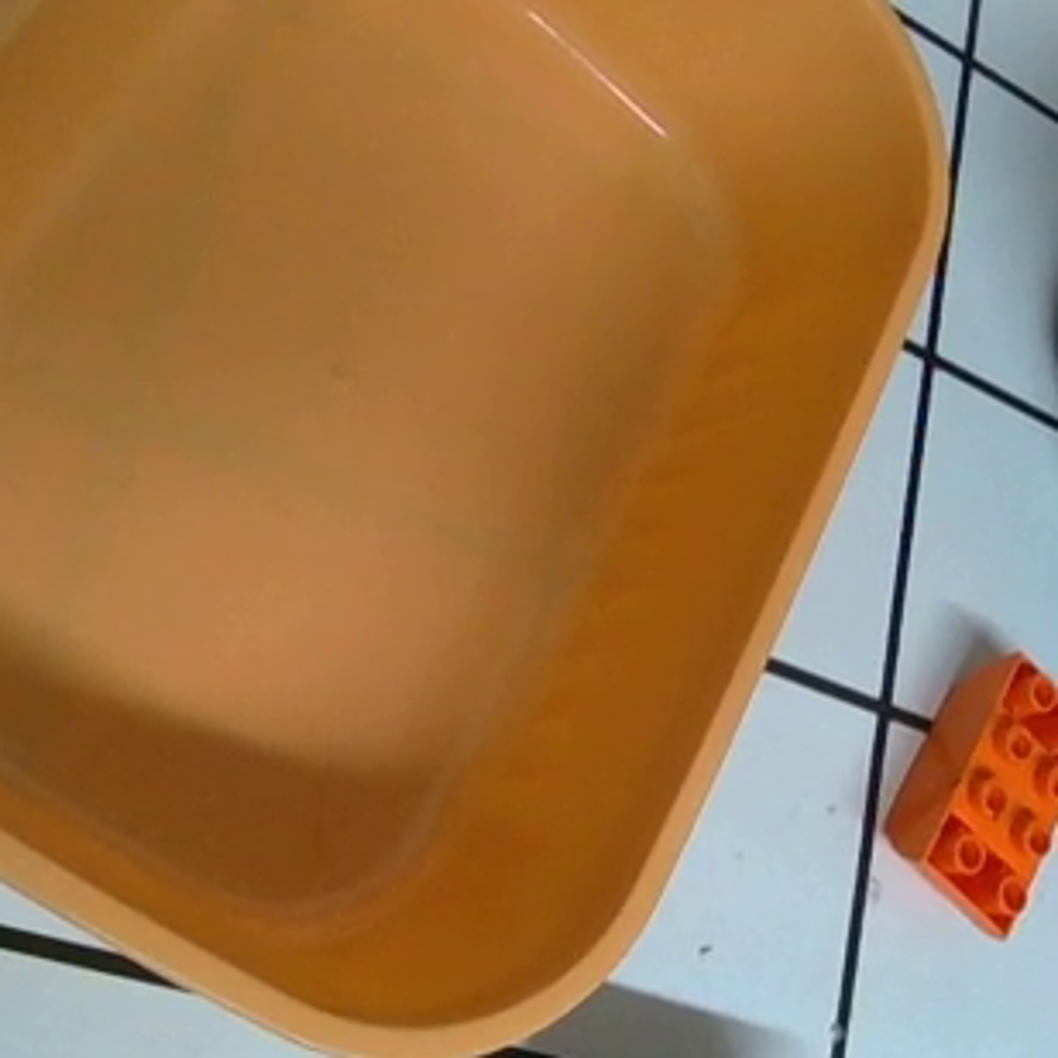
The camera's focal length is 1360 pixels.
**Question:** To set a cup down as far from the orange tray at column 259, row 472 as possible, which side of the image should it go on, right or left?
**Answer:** right

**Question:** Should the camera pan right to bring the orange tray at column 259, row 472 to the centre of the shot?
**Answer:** no

